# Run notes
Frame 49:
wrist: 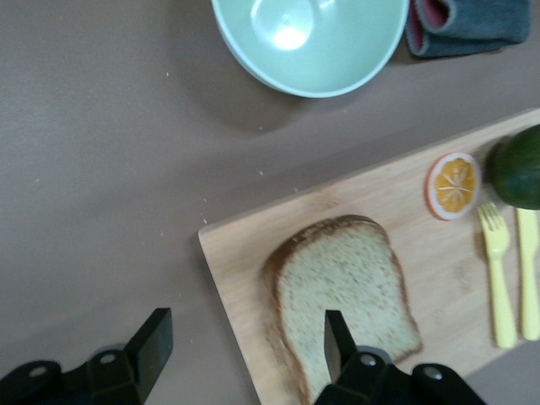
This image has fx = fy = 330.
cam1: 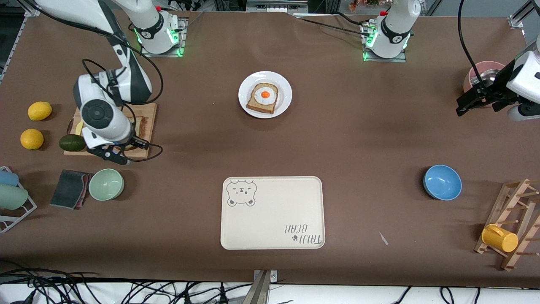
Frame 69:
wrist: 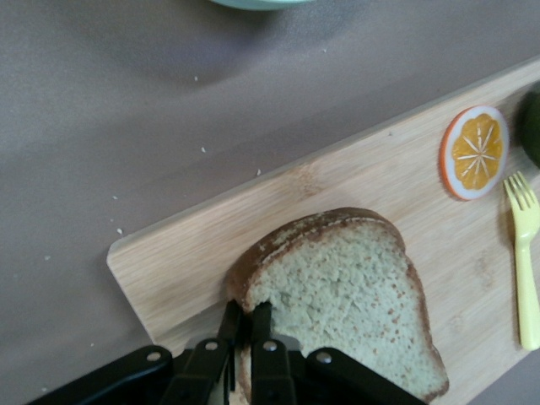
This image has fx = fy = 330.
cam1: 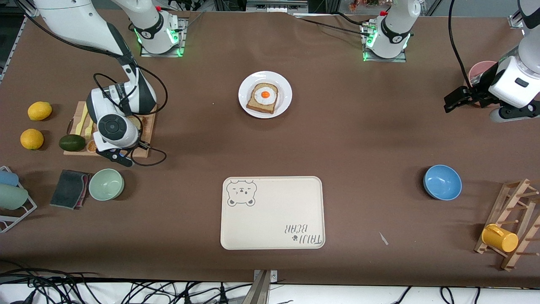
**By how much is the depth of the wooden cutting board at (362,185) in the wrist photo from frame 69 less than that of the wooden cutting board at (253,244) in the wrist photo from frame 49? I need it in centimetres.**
6.1

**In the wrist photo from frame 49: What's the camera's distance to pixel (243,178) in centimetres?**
24.5

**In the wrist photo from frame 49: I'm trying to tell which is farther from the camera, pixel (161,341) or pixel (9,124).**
pixel (9,124)

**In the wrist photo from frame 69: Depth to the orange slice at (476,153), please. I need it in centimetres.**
20.2

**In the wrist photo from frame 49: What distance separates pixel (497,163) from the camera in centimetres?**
26.5

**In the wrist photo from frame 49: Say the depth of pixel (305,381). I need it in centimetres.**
25.9

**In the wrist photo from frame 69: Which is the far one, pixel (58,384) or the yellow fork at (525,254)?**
yellow fork at (525,254)

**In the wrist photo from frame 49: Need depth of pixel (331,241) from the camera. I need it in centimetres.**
24.2

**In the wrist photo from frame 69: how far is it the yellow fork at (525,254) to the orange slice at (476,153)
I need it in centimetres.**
10.1

